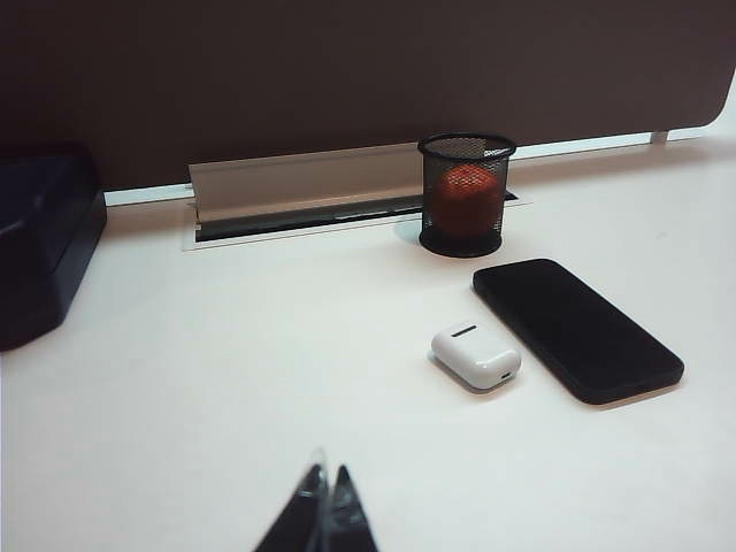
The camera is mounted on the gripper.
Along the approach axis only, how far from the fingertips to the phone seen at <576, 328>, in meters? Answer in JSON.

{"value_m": 0.247}

